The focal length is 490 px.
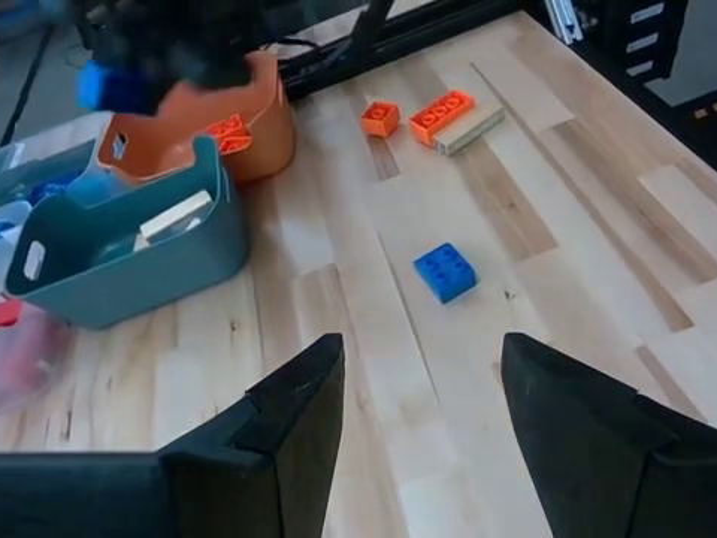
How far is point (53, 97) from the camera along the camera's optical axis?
3208 millimetres

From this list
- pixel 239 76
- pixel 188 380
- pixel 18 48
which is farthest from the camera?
pixel 18 48

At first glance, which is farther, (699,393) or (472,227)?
(472,227)

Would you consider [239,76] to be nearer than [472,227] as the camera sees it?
Yes

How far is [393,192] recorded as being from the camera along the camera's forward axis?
0.478m

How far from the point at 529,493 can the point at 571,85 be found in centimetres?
41.2

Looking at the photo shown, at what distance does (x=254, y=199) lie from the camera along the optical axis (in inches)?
20.96

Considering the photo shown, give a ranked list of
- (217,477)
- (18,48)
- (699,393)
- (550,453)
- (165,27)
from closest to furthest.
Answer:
(217,477) → (550,453) → (699,393) → (165,27) → (18,48)

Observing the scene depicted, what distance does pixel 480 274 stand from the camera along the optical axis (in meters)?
0.387

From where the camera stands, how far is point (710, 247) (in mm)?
343

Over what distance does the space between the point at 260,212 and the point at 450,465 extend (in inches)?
12.74

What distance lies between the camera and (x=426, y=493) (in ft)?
0.981

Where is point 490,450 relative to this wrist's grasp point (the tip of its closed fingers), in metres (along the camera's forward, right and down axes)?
(0.194, 0.070, 0.095)

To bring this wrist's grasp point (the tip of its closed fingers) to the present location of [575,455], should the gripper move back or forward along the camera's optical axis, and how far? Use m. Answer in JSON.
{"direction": "back", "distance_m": 0.036}

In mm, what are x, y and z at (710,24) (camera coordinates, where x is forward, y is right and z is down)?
(1865, 1404, -976)

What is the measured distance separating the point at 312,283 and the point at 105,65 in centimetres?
22.3

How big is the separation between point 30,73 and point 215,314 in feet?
13.520

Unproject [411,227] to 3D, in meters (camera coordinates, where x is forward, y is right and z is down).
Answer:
(0.441, 0.049, -0.037)

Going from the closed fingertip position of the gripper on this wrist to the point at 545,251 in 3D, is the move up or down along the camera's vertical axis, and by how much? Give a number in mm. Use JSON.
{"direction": "up", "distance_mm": 34}

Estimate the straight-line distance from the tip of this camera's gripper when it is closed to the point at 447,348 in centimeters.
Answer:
25.6

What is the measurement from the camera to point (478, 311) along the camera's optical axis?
1.205 ft

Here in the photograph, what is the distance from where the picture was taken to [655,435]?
60 millimetres

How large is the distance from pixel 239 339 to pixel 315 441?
1.165ft

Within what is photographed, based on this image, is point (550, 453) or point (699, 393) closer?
point (550, 453)

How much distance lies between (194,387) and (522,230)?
0.301 m

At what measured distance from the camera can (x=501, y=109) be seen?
1.625 ft

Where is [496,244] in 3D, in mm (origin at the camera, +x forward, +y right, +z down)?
(402, 116, -21)
